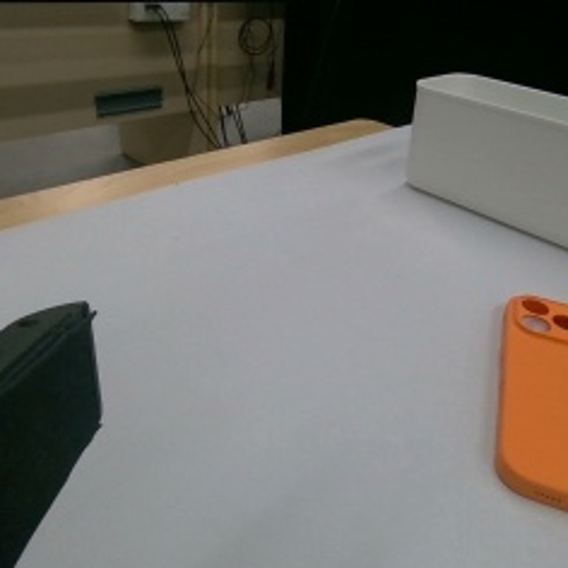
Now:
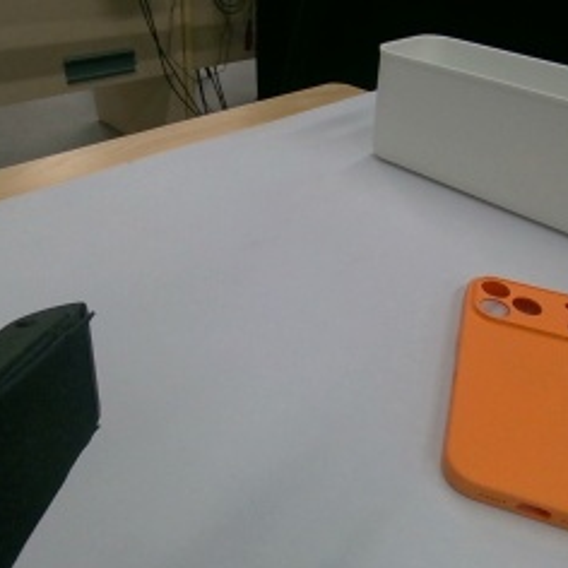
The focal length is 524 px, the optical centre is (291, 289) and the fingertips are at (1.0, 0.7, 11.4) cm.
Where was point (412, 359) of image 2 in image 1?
[458, 370]
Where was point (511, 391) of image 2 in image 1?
[558, 399]
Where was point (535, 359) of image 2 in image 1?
out of view
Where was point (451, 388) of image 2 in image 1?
[499, 396]
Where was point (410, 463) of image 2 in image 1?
[461, 463]
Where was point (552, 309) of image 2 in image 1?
out of view
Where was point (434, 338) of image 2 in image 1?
[478, 351]
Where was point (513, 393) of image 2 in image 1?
[560, 401]
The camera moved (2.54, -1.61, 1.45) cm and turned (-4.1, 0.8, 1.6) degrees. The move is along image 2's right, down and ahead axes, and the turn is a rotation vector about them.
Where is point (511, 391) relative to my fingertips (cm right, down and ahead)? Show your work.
In image 1: (558, 399)
Lens distortion: small
Corrected for the turn = (558, 399) rotated by (4.1, -0.8, -1.6) degrees = (548, 353)
Disparity in y = 353 − 391 = -38 px
Pixels from centre = 353 − 289 = 64 px
Depth = (focal length × move down − pixels from centre × move ahead) / disparity = (524 × (-1.61) − 64 × 1.45) / (-38) = (-843.64 − 92.8) / (-38) = -936.44 / (-38) = 24.6 cm
Right of the camera = (x − centre x) × depth / focal length = (511 − 291) × 24.6 / 524 = 10.3 cm
Down from the camera = (y − centre y) × depth / focal length = (391 − 289) × 24.6 / 524 = 4.8 cm
Offset = (right, down, depth) − fingertips = (10.3, 4.8, 24.6) − (1.0, 0.7, 11.4) = (9.3, 4.1, 13.2) cm
Between the fingers? no
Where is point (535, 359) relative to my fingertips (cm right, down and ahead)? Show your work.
In image 1: out of view, so can't triangulate
Depth by eye ≈ 26.8 cm
Right of the camera = (x − centre x) × depth / focal length = (535 − 291) × 26.8 / 524 = 12.5 cm
Down from the camera = (y − centre y) × depth / focal length = (359 − 289) × 26.8 / 524 = 3.6 cm
Offset = (right, down, depth) − fingertips = (12.5, 3.6, 26.8) − (1.0, 0.7, 11.4) = (11.5, 2.9, 15.4) cm
Between the fingers? no
